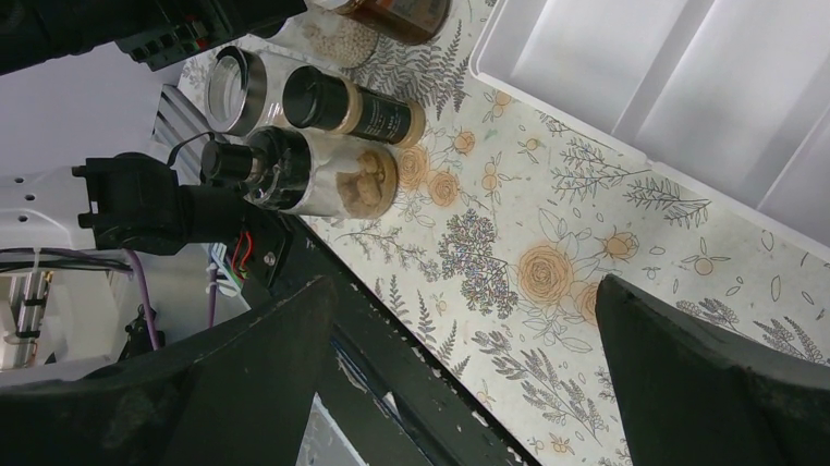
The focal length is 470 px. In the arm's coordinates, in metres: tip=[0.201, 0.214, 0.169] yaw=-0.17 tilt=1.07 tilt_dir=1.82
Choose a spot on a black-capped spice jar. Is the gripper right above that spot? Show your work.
Black-capped spice jar: pixel (331, 106)
Spot straight below the gripper: (632, 265)
Error right in the picture ≈ -0.163 m
Error up in the picture ≈ 0.104 m
Picture right, in the arm's axes = (cos(yaw), sin(yaw)) = (cos(-0.17), sin(-0.17)) = (0.986, -0.169)
Picture up, in the arm's axes = (-sin(yaw), cos(yaw)) = (0.169, 0.986)
Move = error right × picture right + error up × picture up = -0.163 × (0.986, -0.169) + 0.104 × (0.169, 0.986) = (-0.143, 0.130) m
Target = tip + move = (0.201, 0.214) + (-0.143, 0.130) = (0.058, 0.344) m
Distance to move = √((-0.143)² + 0.130²) = 0.193 m
Lined up (within 0.02 m)? 0.193 ≥ 0.02, so no
